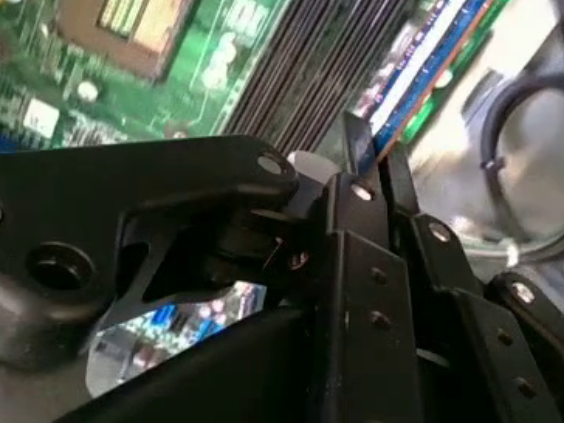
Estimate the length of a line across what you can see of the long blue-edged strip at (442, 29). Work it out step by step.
Physical size ≈ 1.0 cm
Opposite edges: (428, 20), (464, 42)
Apparent size = √((464 − 428)² + (42 − 20)²) = 42 px
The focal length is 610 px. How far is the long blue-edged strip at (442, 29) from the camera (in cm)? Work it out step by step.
Distance = focal length × physical size / apparent size = 610 × 1.0 / 42 = 14.5 cm
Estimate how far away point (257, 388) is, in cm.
7.2
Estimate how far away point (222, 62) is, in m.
0.227
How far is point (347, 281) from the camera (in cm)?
8.7
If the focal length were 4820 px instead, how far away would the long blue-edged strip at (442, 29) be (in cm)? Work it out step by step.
Distance = focal length × physical size / apparent size = 4820 × 1.0 / 42 = 114.8 cm
